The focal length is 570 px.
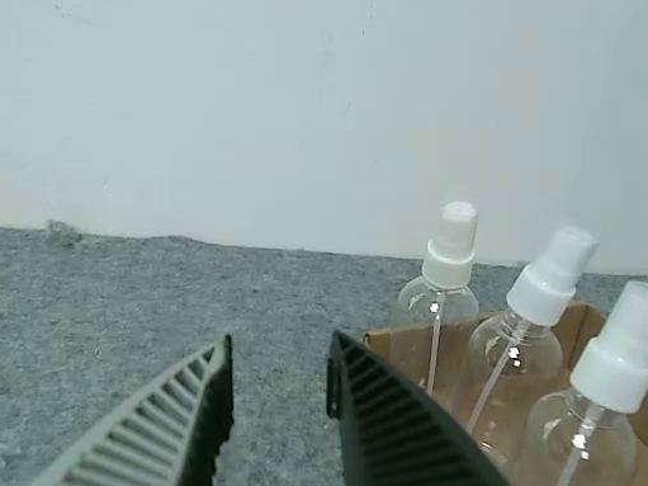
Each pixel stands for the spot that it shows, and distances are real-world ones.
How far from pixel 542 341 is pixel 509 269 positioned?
1.206 ft

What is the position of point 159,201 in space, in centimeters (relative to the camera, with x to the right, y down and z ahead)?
(-18.1, -4.6, 62.2)

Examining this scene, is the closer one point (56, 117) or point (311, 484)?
point (311, 484)

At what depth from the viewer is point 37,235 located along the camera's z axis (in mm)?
589

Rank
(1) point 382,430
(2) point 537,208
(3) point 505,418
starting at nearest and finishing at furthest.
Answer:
(1) point 382,430, (3) point 505,418, (2) point 537,208

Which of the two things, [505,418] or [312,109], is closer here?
[505,418]

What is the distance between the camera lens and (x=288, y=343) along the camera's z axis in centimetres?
47.9

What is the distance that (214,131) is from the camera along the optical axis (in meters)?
0.58

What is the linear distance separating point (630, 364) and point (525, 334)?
6.6 centimetres

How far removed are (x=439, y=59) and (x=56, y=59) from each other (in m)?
0.36

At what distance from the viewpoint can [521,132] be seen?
22.53 inches

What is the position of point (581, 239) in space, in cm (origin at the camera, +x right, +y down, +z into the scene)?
(11.4, -0.2, 26.2)

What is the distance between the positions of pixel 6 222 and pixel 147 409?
2.069 ft

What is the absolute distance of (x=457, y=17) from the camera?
0.52m

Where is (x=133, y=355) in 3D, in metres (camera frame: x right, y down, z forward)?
(-0.153, 0.091, 0.452)

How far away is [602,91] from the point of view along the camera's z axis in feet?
1.80

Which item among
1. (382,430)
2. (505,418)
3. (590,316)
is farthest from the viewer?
(590,316)

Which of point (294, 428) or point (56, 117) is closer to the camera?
point (294, 428)

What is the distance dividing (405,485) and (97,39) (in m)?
0.55

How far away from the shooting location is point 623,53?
0.53m

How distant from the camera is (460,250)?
1.026 ft

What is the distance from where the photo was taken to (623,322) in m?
0.22

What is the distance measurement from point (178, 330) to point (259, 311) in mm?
75
